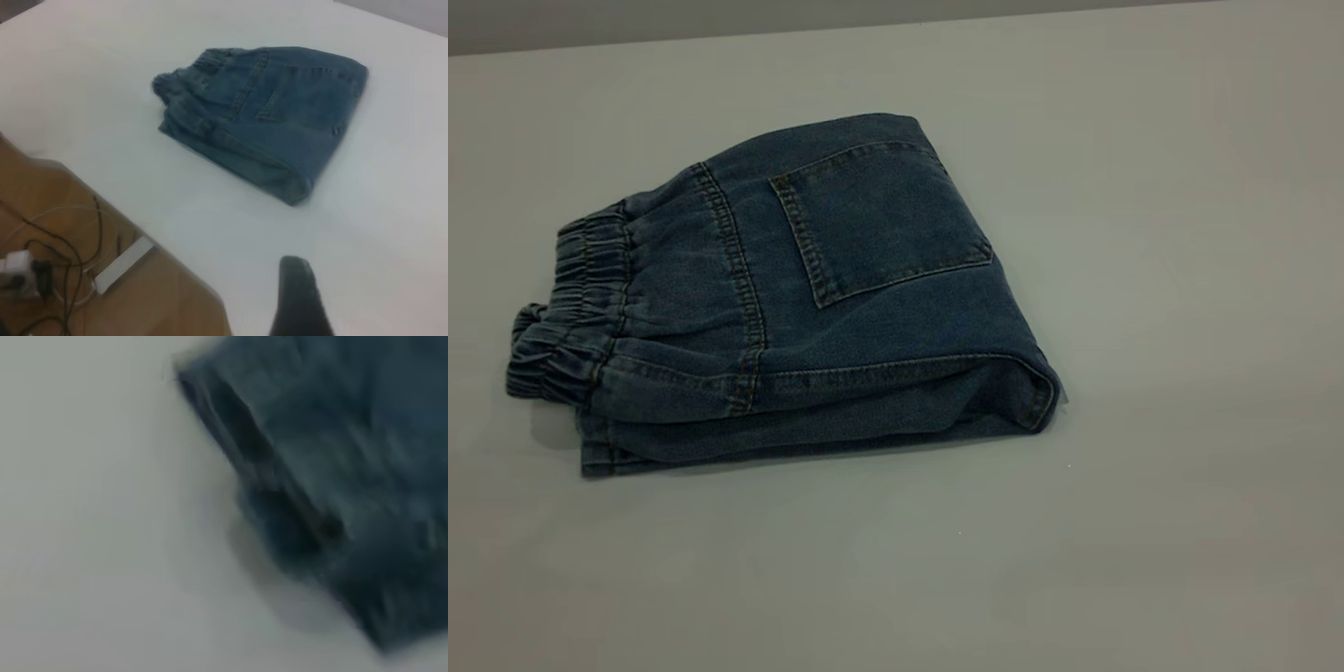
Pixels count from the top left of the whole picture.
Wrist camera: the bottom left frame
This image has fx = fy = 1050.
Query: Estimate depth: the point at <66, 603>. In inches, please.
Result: About 18.9 inches
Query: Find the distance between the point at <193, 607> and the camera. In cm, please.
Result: About 47.8 centimetres
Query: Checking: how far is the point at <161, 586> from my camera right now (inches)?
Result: About 19.0 inches
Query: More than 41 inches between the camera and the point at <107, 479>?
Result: No
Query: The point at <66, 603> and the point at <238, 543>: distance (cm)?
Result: About 8.2 centimetres
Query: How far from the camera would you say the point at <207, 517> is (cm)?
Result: About 50.4 centimetres
